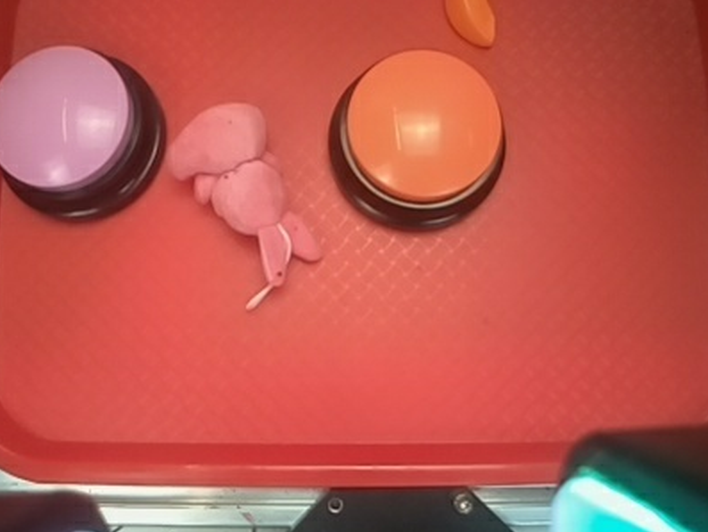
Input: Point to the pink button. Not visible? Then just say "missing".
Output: (65,120)
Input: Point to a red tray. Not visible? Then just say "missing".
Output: (375,397)
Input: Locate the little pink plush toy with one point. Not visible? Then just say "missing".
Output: (241,197)
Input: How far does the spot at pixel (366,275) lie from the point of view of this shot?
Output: 29.2 centimeters
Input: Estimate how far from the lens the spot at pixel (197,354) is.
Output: 28.3 centimeters
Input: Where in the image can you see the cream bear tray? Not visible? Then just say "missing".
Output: missing
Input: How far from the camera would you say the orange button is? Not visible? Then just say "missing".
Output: 27.2 centimeters
